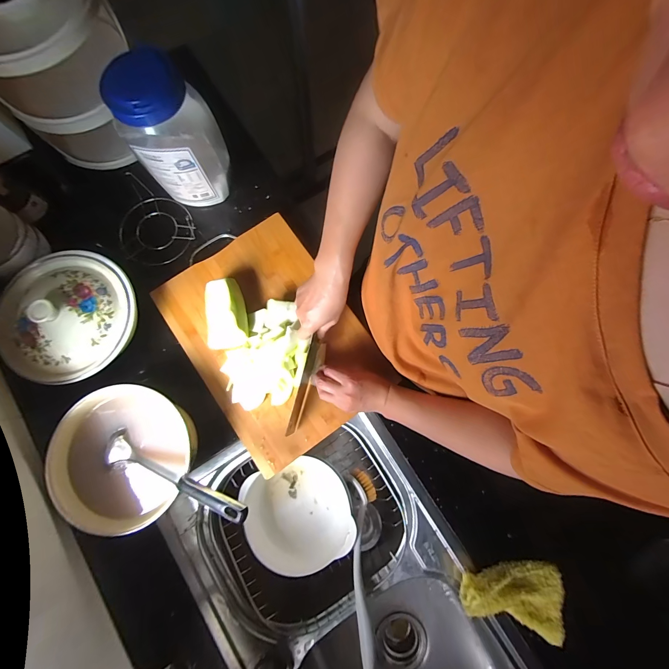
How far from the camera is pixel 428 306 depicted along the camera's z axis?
0.313m

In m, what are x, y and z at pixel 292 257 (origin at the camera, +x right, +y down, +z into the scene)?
(-0.081, -0.149, 0.595)

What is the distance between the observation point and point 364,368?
54.5 cm

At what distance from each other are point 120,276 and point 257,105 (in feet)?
3.600

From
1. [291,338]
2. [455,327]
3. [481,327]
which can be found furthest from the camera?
[291,338]

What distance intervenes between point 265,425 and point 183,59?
1155 mm

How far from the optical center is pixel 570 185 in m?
0.173

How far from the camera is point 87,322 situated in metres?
0.490

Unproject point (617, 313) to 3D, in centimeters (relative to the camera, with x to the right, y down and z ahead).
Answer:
(16.3, -1.2, 17.8)

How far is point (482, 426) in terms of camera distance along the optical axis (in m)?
0.408

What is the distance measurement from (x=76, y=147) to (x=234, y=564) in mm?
825

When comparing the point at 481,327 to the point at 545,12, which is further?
the point at 481,327

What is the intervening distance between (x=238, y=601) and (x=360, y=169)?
2.217 feet

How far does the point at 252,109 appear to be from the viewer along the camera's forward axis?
124.3cm

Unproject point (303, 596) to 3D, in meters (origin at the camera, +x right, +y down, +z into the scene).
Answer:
(-0.054, 0.449, 0.531)

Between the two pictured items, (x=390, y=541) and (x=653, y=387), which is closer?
(x=653, y=387)

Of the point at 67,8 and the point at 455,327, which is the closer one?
the point at 455,327

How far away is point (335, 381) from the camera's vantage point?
1.569 ft

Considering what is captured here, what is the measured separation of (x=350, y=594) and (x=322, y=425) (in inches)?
11.47

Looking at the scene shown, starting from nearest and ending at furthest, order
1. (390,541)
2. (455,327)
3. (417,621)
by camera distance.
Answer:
(455,327) < (390,541) < (417,621)

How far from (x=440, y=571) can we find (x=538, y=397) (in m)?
0.448

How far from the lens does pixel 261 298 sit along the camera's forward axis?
0.577 meters

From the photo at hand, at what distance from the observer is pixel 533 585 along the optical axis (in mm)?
494
